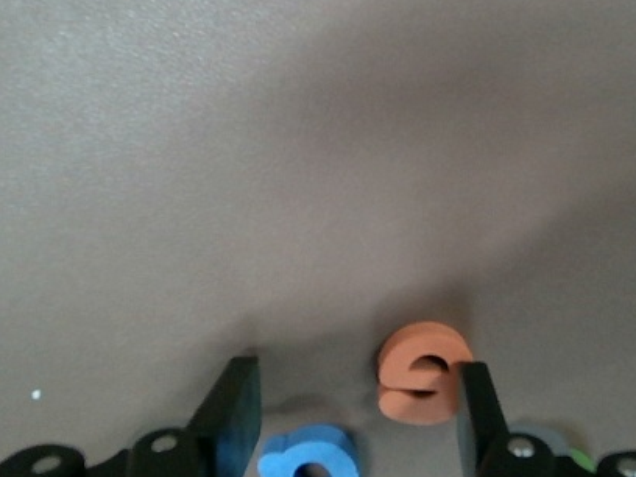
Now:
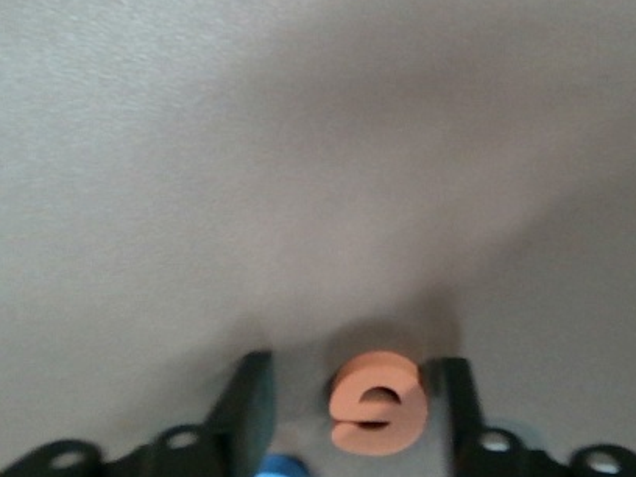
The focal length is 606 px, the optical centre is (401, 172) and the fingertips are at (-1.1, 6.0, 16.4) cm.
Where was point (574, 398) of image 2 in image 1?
[605, 394]
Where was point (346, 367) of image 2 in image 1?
[394, 336]
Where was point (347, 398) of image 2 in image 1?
[397, 365]
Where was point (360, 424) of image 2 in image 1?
[409, 393]
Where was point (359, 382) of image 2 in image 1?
[409, 350]
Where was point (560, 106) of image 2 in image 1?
[580, 107]
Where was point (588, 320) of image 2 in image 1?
[616, 317]
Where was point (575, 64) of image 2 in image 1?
[593, 65]
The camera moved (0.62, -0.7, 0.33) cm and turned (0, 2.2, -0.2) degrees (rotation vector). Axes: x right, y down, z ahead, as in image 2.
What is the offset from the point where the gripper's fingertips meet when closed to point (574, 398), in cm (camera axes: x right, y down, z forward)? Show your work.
Same point in image 1: (605, 394)
Lens distortion: small
Without the rotation = (605, 394) rotated by (0, -2.2, 0.2) degrees = (579, 392)
Parallax in y = 392 − 398 = -6 px, too small to triangulate
Estimated depth ≈ 16.3 cm
Right of the camera = (x − centre x) × depth / focal length = (574 − 401) × 16.3 / 606 = 4.7 cm
Down from the camera = (y − centre y) × depth / focal length = (398 − 172) × 16.3 / 606 = 6.1 cm
From the fingertips = (right, down, depth) − fingertips = (4.7, 6.1, 16.3) − (-1.1, 6.0, 16.4) = (5.8, 0.1, -0.1) cm
Between the fingers? no
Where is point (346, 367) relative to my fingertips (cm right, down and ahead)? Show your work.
Same point in image 1: (394, 336)
Lens distortion: small
Without the rotation = (394, 336) rotated by (0, -2.2, 0.2) degrees = (370, 336)
Parallax in y = 336 − 367 = -31 px
Pixels from centre = 336 − 172 = 164 px
Depth = (focal length × move down − pixels from centre × move ahead) / parallax = (606 × (-0.7) − 164 × 0.33) / (-31) = (-424.2 − 54.12) / (-31) = -478.32 / (-31) = 15.4 cm
Right of the camera = (x − centre x) × depth / focal length = (346 − 401) × 15.4 / 606 = -1.4 cm
Down from the camera = (y − centre y) × depth / focal length = (367 − 172) × 15.4 / 606 = 5.0 cm
From the fingertips = (right, down, depth) − fingertips = (-1.4, 5.0, 15.4) − (-1.1, 6.0, 16.4) = (-0.3, -1.0, -1.0) cm
Between the fingers? maybe
